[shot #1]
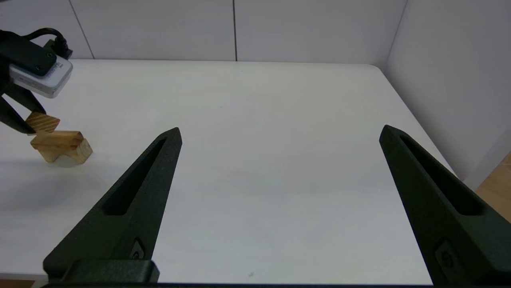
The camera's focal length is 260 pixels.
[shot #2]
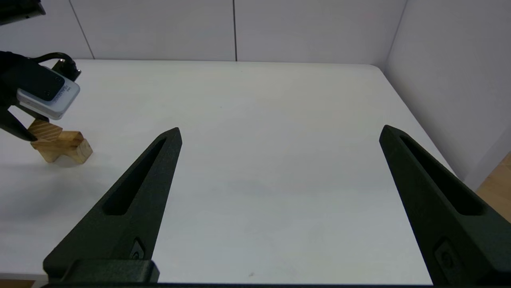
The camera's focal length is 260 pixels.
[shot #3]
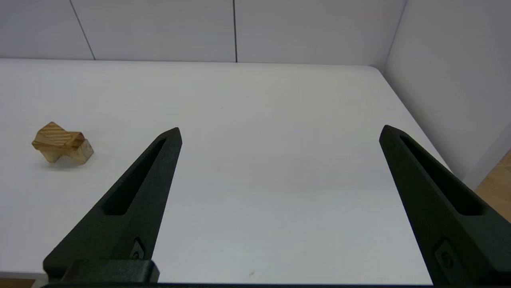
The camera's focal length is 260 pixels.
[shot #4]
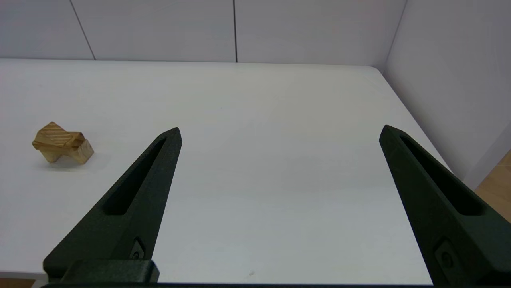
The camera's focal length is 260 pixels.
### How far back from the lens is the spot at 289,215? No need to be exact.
Around 33 centimetres.

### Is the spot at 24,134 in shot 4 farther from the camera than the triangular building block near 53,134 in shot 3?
Yep.

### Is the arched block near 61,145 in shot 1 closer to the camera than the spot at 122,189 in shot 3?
Nope.

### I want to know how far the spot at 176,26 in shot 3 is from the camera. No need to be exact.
Around 62 centimetres.

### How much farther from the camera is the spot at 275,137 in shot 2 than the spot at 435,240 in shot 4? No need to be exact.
36 centimetres.

